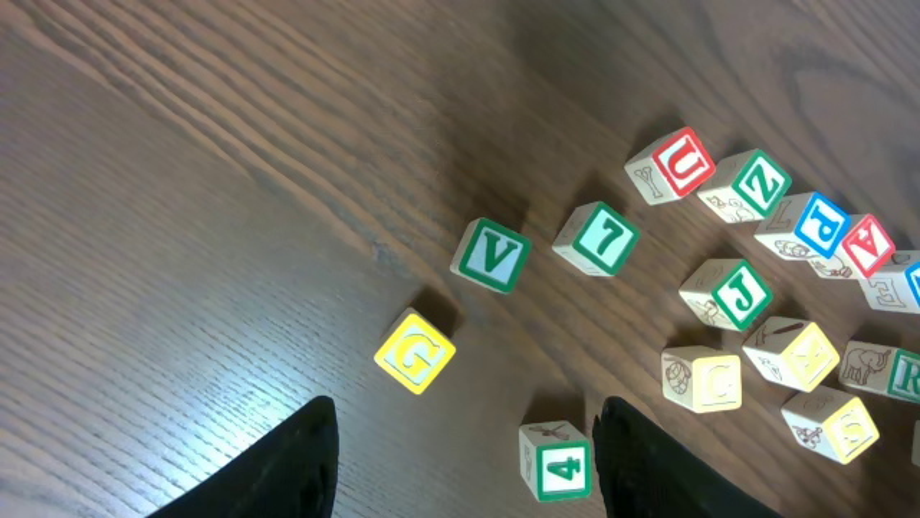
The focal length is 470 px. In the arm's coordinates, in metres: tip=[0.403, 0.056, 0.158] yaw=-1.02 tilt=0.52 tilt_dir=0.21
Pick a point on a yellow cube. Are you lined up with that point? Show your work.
Yellow cube: pixel (417, 351)
Spot straight below the gripper: (408, 337)
Error right in the picture ≈ 0.005 m
Error up in the picture ≈ -0.008 m
Picture right, in the arm's axes = (cos(yaw), sin(yaw)) = (cos(-1.02), sin(-1.02)) = (0.523, -0.852)
Picture up, in the arm's axes = (-sin(yaw), cos(yaw)) = (0.852, 0.523)
Move = error right × picture right + error up × picture up = 0.005 × (0.523, -0.852) + (-0.008) × (0.852, 0.523) = (-0.004, -0.008) m
Goal = tip + move = (0.403, 0.056) + (-0.004, -0.008) = (0.399, 0.048) m
Distance to move = √((-0.004)² + (-0.008)²) = 0.009 m
Lined up (within 0.02 m)? 0.009 < 0.02, so yes
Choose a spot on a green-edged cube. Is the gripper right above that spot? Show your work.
Green-edged cube: pixel (598, 238)
Spot straight below the gripper: (408, 337)
Error right in the picture ≈ 0.099 m
Error up in the picture ≈ 0.051 m
Picture right, in the arm's axes = (cos(yaw), sin(yaw)) = (cos(-1.02), sin(-1.02)) = (0.523, -0.852)
Picture up, in the arm's axes = (-sin(yaw), cos(yaw)) = (0.852, 0.523)
Move = error right × picture right + error up × picture up = 0.099 × (0.523, -0.852) + 0.051 × (0.852, 0.523) = (0.095, -0.058) m
Goal = tip + move = (0.403, 0.056) + (0.095, -0.058) = (0.498, -0.002) m
Distance to move = √(0.095² + (-0.058)²) = 0.111 m
Lined up (within 0.02 m)? 0.111 ≥ 0.02, so no
